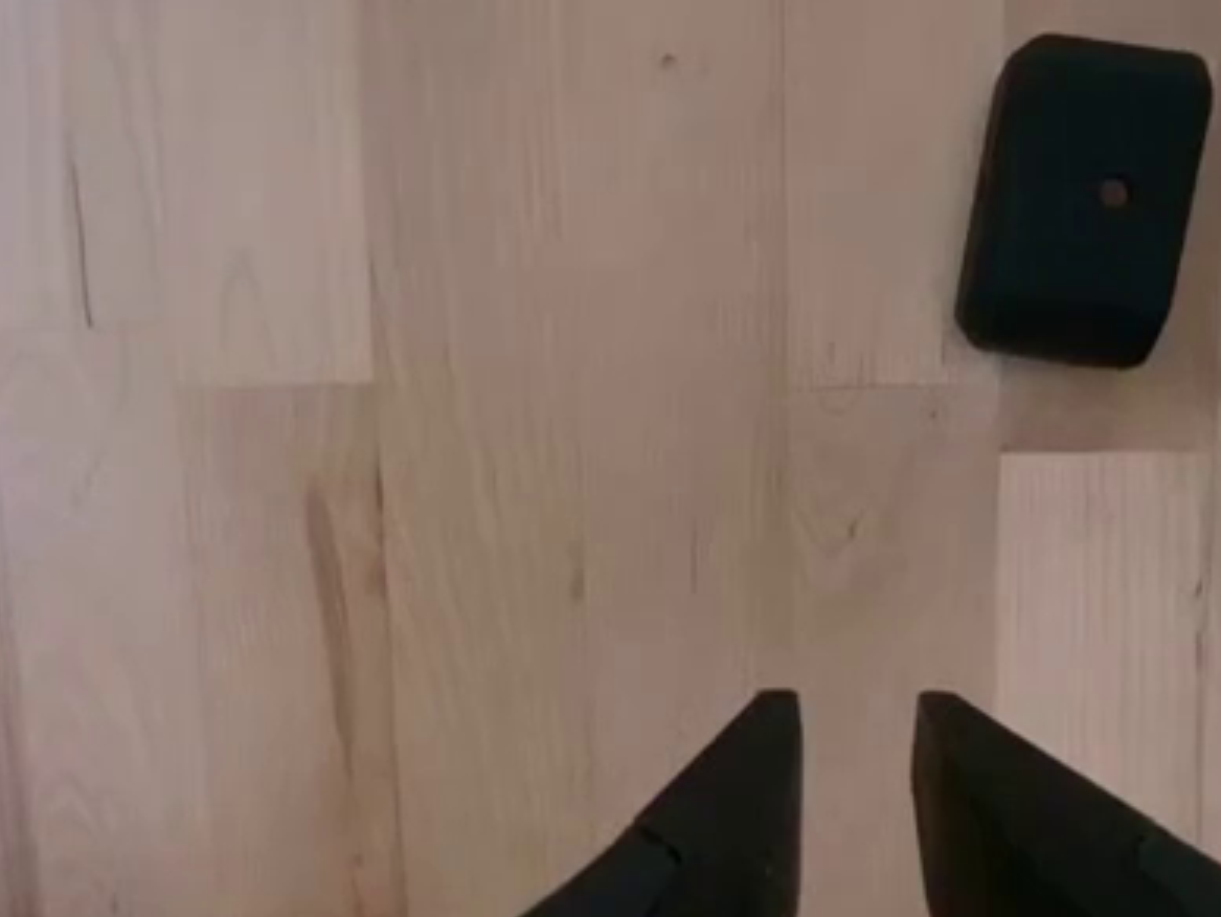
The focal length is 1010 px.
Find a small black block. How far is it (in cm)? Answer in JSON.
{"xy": [1103, 105], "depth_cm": 19.7}
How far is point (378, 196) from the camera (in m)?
0.226
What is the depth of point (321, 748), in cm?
24.4
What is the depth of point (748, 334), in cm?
22.7
